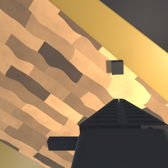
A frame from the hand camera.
Is the block beyond where the jaws end up after a 50 centimetres advance along their pointing direction? Answer yes or no.
=> no
